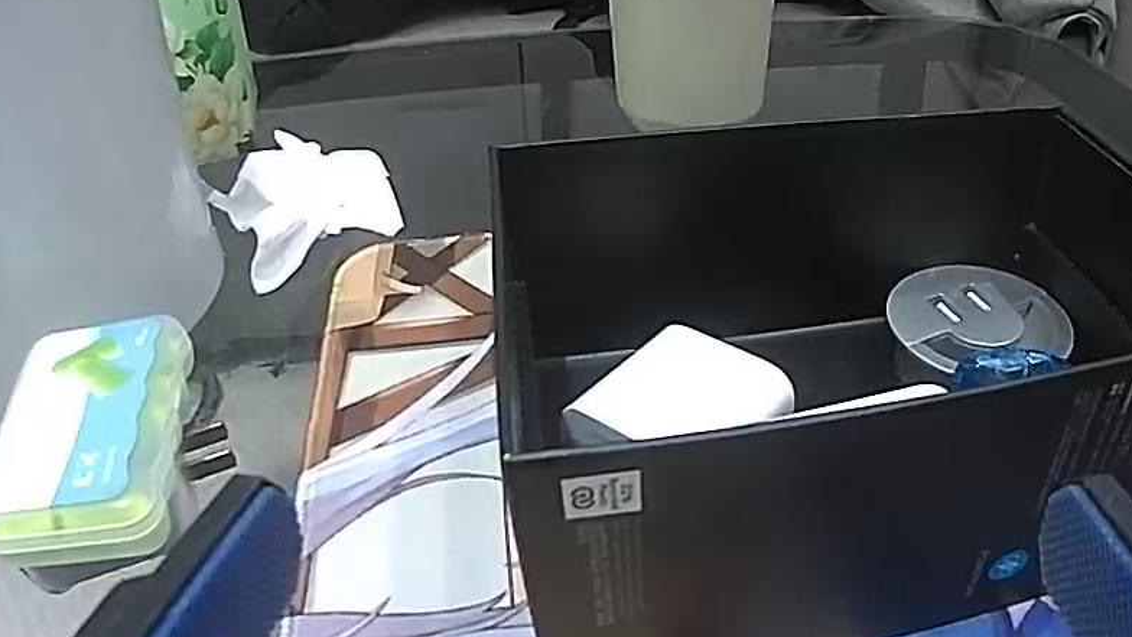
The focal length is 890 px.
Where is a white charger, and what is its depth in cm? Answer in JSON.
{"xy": [679, 399], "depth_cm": 20.6}
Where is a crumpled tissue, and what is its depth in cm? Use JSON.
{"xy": [311, 195], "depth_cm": 33.5}
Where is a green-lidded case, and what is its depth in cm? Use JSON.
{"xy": [88, 435], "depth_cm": 17.8}
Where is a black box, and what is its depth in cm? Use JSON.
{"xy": [823, 520], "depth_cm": 14.9}
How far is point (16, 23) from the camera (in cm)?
20.1
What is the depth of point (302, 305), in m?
0.295
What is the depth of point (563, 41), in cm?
55.2
